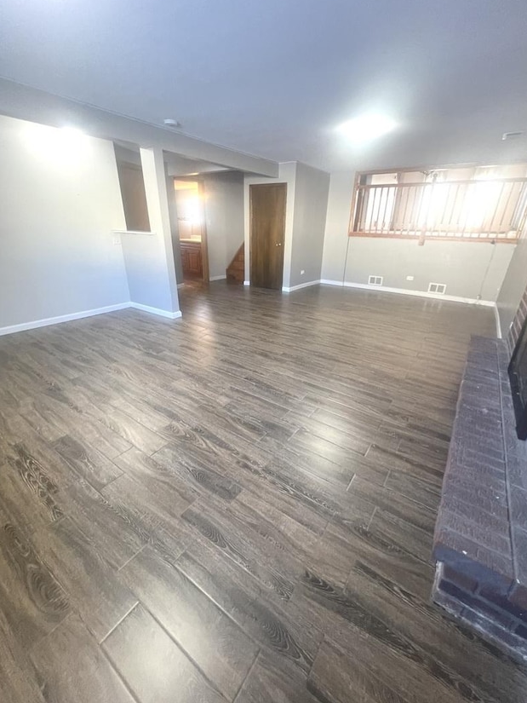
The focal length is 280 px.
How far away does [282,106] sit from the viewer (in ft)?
8.91

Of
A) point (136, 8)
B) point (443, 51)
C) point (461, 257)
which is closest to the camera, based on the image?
point (136, 8)

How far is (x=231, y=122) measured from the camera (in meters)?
3.16

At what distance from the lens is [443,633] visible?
104cm

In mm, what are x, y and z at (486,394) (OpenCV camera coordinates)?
(1555, 293, 1968)

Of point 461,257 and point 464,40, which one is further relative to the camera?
point 461,257

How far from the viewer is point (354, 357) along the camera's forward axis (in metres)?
3.24

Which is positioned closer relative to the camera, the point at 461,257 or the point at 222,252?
the point at 461,257

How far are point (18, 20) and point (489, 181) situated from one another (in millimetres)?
6411

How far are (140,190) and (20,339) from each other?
290 cm

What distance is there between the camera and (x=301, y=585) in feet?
3.85

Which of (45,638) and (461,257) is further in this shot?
(461,257)

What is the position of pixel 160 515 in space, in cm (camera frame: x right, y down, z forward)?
(-52, 83, 145)

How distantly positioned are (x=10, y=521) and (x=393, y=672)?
175 cm

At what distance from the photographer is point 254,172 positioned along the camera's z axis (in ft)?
16.2

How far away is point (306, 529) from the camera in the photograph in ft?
4.56

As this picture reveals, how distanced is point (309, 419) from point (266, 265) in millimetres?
4740

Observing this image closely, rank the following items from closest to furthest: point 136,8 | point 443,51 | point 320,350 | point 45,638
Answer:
point 45,638 → point 136,8 → point 443,51 → point 320,350

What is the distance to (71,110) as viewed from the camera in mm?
2730

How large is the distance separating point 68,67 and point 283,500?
11.1 ft

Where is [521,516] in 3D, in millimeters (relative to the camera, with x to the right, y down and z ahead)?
(1027, 655, 1125)

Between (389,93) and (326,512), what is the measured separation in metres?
3.21

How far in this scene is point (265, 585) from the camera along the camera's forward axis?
1172 millimetres
